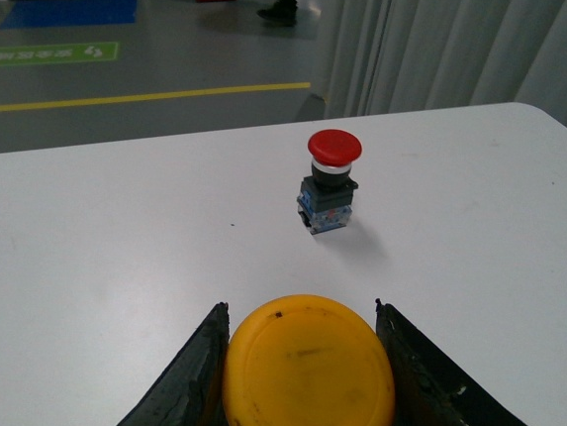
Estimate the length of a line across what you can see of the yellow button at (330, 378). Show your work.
True size ≈ 3.5 cm
Opposite edges: (224, 378), (393, 378)
Apparent size = 393 − 224 = 169 px
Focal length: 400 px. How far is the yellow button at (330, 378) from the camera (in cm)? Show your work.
Depth = focal length × true size ÷ apparent size = 400 × 3.5 ÷ 169 = 8.3 cm
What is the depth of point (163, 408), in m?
0.065
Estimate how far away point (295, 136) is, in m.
0.411
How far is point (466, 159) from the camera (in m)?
0.392
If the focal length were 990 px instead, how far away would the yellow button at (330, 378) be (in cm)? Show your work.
Depth = focal length × true size ÷ apparent size = 990 × 3.5 ÷ 169 = 20.5 cm
